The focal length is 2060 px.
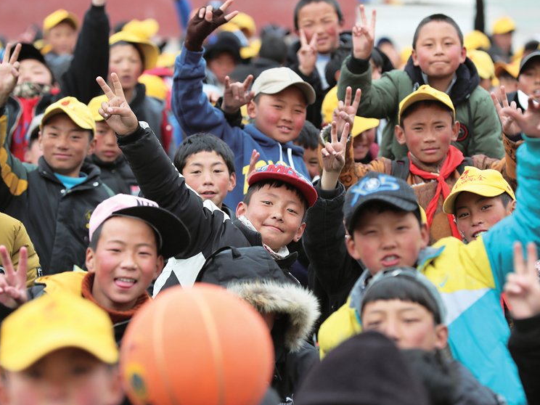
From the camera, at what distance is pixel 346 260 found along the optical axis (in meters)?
10.7

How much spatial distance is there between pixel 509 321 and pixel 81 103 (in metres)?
4.22

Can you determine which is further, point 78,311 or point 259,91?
point 259,91

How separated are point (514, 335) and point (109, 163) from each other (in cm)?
810

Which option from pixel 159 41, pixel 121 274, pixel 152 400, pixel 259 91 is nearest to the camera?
pixel 152 400

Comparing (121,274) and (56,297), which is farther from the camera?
(121,274)

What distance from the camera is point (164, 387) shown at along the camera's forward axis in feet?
18.5

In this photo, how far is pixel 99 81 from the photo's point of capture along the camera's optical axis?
416 inches

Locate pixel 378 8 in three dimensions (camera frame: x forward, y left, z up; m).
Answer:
(40.74, -2.15, 3.84)

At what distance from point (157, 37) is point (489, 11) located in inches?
336

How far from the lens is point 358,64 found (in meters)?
13.3

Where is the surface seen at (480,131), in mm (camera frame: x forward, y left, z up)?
(13796, -1408, 474)

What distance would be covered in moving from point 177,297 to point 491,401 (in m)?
1.86

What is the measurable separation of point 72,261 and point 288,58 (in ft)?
25.5

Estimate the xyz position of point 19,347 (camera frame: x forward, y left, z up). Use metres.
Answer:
(6.12, 0.74, -0.43)

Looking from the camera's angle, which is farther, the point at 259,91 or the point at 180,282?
the point at 259,91

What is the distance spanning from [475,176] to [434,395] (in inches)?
172

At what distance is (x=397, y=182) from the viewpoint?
875 centimetres

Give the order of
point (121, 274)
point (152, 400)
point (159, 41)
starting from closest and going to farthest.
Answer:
1. point (152, 400)
2. point (121, 274)
3. point (159, 41)

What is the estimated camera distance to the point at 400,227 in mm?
8645

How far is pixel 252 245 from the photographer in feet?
36.0

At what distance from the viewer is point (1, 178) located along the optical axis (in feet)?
43.4

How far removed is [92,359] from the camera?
630 centimetres
